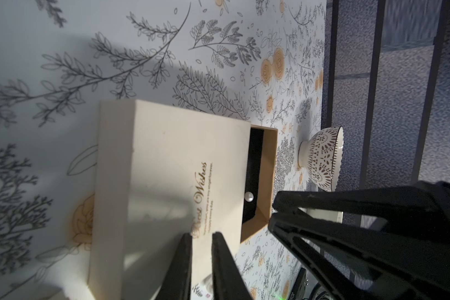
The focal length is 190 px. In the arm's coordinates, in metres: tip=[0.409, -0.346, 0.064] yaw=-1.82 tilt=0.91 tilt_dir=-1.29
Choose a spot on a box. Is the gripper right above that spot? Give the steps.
Box: pixel (173, 154)
Going straight down, the gripper lands at: (193, 237)
Error right in the picture ≈ -0.015 m
Error up in the picture ≈ 0.044 m
Picture right, in the arm's axes = (cos(yaw), sin(yaw)) = (cos(-1.82), sin(-1.82)) = (-0.247, -0.969)
Picture up, in the arm's axes = (-sin(yaw), cos(yaw)) = (0.969, -0.247)
Move = error right * picture right + error up * picture up = -0.015 * (-0.247, -0.969) + 0.044 * (0.969, -0.247) = (0.046, 0.004) m
New position = tip + move = (0.409, -0.346) + (0.046, 0.004) = (0.455, -0.342) m
Length of the move = sqrt(0.046^2 + 0.004^2) = 0.046 m
Lined up (within 0.02 m)? 0.046 >= 0.02, so no
